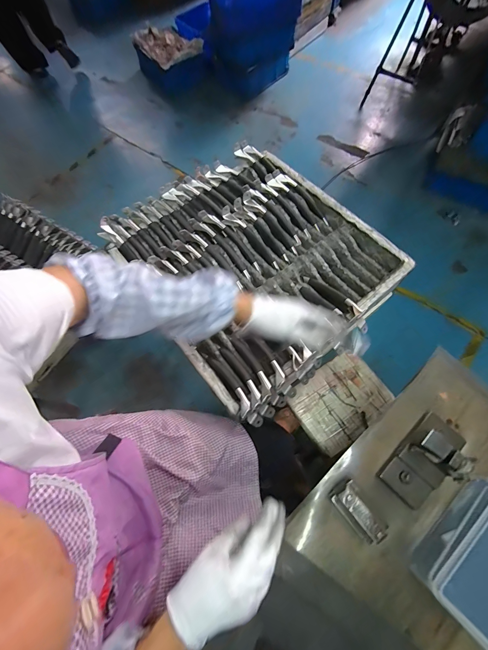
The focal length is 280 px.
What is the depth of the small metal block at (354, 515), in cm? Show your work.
Endpoints: (337, 485), (377, 544)
Actual span ≈ 9.8 cm
Span in pixels = √((377 - 337)² + (544 - 485)²) = 71 px
Distance from the camera = focal length · actual span / span in pixels = 280 · 9.8 / 71 = 38.6 cm
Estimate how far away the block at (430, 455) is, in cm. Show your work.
Endpoints: (457, 432), (396, 495)
Actual span ≈ 12.4 cm
Span in pixels = √((457 - 396)² + (495 - 432)²) = 88 px
Distance from the camera = focal length · actual span / span in pixels = 280 · 12.4 / 88 = 39.5 cm
